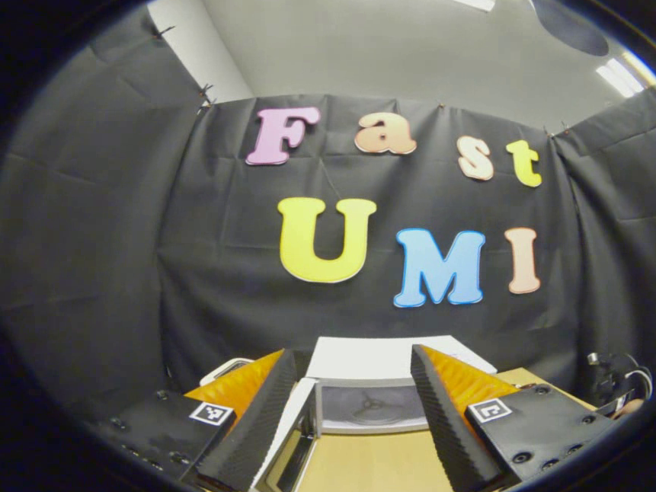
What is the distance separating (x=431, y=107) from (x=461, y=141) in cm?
24.8

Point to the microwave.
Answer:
(390, 389)

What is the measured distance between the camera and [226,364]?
1.968ft

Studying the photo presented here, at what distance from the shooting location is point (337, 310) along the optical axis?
31.77 inches

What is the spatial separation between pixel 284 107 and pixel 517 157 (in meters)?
1.140

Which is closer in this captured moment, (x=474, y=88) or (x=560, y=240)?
(x=560, y=240)

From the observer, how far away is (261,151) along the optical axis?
914 mm

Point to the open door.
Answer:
[287, 450]

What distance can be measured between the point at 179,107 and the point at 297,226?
0.881 metres

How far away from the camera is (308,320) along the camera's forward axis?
801 millimetres

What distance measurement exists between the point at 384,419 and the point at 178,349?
817 mm

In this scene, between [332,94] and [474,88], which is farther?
[474,88]

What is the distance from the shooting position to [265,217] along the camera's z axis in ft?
2.826

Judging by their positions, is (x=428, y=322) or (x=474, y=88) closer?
(x=428, y=322)

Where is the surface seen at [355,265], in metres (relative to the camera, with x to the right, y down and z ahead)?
(0.093, 0.076, 0.826)

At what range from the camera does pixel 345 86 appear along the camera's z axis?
1.986 meters

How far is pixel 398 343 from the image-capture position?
2.067ft

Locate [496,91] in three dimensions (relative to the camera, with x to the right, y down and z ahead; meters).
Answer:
(1.565, -1.702, 1.448)

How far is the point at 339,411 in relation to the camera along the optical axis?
0.543 m
